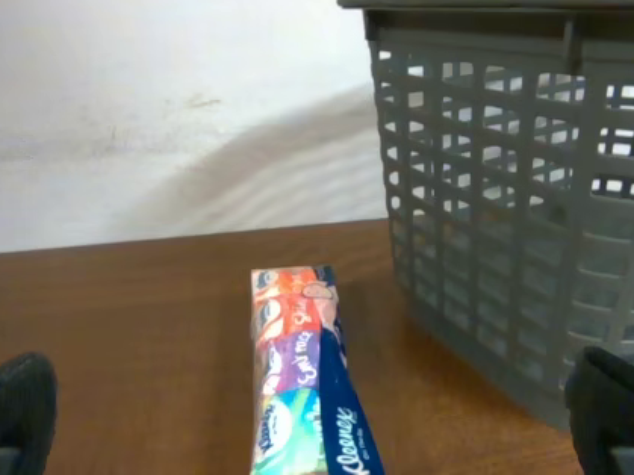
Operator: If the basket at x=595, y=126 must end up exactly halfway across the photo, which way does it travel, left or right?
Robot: left
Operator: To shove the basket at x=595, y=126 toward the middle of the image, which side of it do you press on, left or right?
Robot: right
